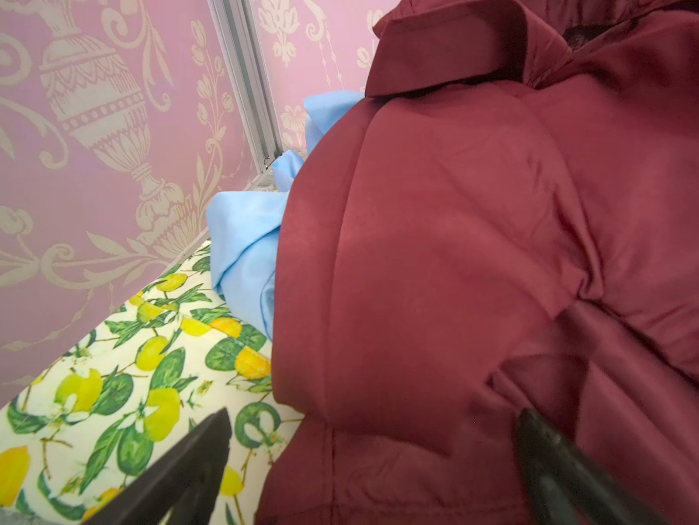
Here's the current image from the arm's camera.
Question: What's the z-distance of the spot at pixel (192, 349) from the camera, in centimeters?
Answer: 16.4 cm

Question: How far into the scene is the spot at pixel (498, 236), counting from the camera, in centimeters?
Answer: 8.7 cm

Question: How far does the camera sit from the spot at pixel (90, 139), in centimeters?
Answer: 26.3 cm

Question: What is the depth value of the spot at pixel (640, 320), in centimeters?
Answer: 7.8 cm

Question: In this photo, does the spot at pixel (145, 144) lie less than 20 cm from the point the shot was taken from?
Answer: no

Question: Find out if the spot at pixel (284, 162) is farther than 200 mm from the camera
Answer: yes

